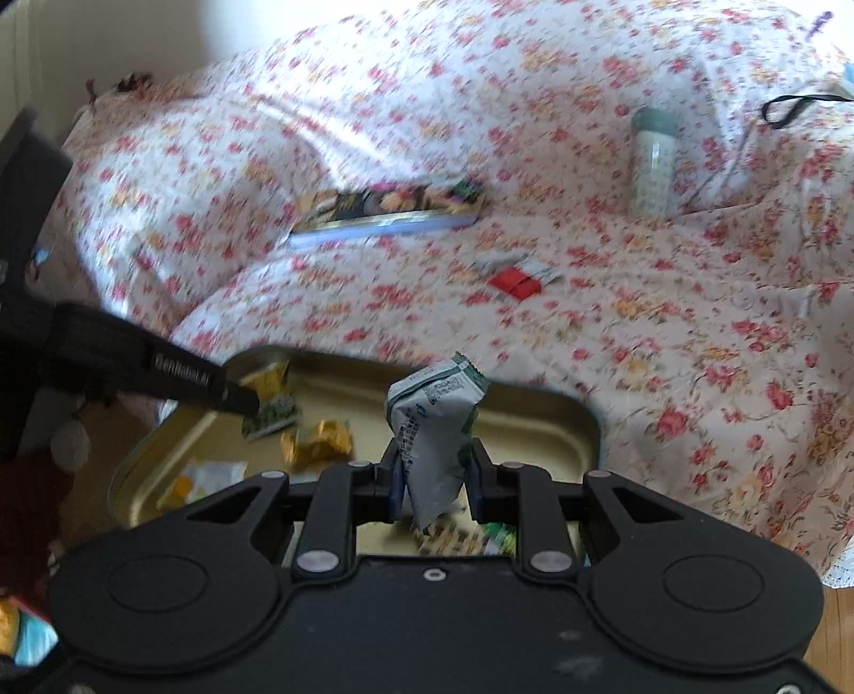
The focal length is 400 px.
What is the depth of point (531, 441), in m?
0.258
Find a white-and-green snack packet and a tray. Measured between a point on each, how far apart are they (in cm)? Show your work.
White-and-green snack packet: at (431, 408), depth ≈ 11.4 cm
Tray: at (547, 430), depth ≈ 26.1 cm
Offset across the image ≈ 8.5 cm
Depth offset = 26.1 − 11.4 = 14.7 cm
Total distance = √(offset across the image² + depth offset²) = √(8.5² + 14.7²) = 17.0 cm
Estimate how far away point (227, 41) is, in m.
0.574
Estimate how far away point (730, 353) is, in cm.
26.6
